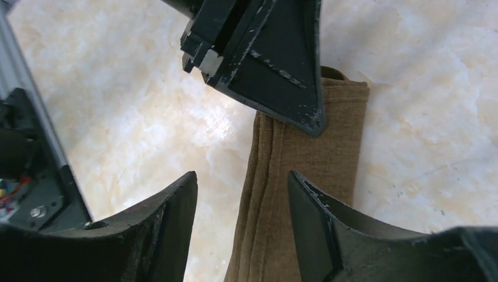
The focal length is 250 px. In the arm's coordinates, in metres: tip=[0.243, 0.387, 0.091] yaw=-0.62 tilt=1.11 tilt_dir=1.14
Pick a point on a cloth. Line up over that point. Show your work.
Cloth: pixel (322, 157)
Going straight down, the gripper lands at: (265, 182)
Gap right in the picture ≈ 0.042 m
Gap up in the picture ≈ 0.017 m
Picture right, in the arm's axes = (cos(yaw), sin(yaw)) = (cos(-0.62), sin(-0.62)) = (0.814, -0.581)
Picture up, in the arm's axes = (-sin(yaw), cos(yaw)) = (0.581, 0.814)
Move = gap right × picture right + gap up × picture up = 0.042 × (0.814, -0.581) + 0.017 × (0.581, 0.814) = (0.044, -0.011) m
Goal = tip + move = (0.243, 0.387) + (0.044, -0.011) = (0.287, 0.376) m
Length of the move = √(0.044² + (-0.011)²) = 0.045 m
Lined up to begin with (within 0.02 m)? 0.045 ≥ 0.02, so no
